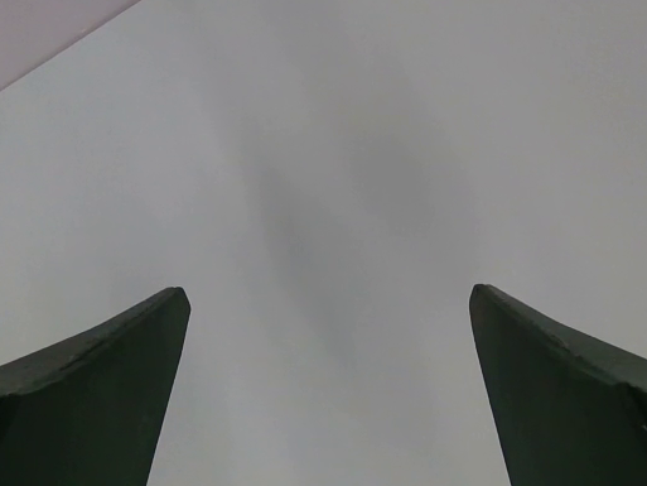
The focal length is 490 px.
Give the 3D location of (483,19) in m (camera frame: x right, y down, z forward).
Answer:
(0.118, -0.164, 0.357)

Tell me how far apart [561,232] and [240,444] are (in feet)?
0.907

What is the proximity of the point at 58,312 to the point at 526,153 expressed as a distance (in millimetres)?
393

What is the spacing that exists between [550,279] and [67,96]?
422 mm

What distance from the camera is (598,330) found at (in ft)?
1.043

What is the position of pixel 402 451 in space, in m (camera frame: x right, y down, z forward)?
(0.055, 0.143, 0.338)

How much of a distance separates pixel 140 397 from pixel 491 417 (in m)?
0.275

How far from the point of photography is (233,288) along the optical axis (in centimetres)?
38.1

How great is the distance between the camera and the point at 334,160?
372 mm

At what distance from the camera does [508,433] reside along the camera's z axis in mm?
120

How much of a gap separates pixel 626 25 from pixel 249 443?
0.401 m

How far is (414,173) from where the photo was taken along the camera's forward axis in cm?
35.7

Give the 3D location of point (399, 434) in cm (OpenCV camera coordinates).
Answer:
(5.2, 13.2, 33.9)

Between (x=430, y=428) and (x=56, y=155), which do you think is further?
(x=56, y=155)

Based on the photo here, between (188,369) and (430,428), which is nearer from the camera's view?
(430,428)

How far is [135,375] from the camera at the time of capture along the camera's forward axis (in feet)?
0.368

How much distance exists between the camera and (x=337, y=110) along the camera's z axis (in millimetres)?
375

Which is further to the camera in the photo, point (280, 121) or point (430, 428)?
point (280, 121)

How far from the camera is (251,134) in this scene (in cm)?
38.9

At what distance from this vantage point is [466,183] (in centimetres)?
34.8

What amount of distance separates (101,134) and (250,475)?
0.995 ft
